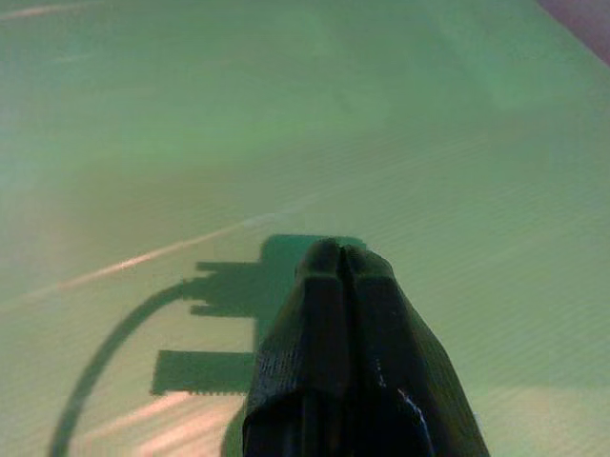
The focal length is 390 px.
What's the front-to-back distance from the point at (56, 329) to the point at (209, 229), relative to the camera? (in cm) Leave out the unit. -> 2.8
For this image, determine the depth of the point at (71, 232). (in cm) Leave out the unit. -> 16.9
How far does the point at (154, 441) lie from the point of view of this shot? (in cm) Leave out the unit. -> 13.4
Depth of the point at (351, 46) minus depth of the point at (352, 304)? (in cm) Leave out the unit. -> 18.0
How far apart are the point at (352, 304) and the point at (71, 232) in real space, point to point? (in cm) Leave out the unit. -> 14.9
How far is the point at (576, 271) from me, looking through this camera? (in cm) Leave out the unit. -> 18.5
